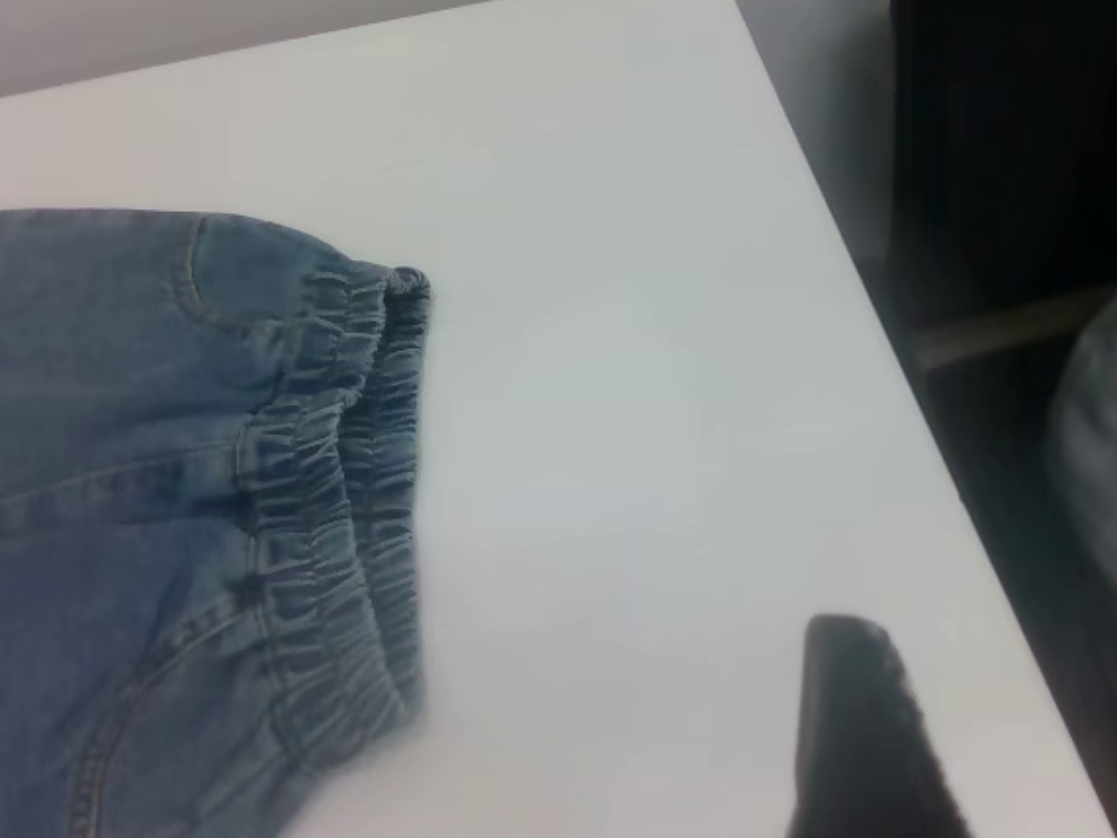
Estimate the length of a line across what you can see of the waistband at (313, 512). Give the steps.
Real size ≈ 6.2 cm
Edge pixels: (253, 511), (409, 516)
Size in the image = √((409 - 253)² + (516 - 511)²) = 156 px
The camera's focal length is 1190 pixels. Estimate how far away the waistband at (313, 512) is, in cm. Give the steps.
Distance = focal length · real size / size in the image = 1190 · 6.2 / 156 = 47.3 cm
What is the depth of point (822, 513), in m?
0.45
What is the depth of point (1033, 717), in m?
0.40
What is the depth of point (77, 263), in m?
0.56
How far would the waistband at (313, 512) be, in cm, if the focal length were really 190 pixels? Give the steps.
Distance = focal length · real size / size in the image = 190 · 6.2 / 156 = 7.6 cm
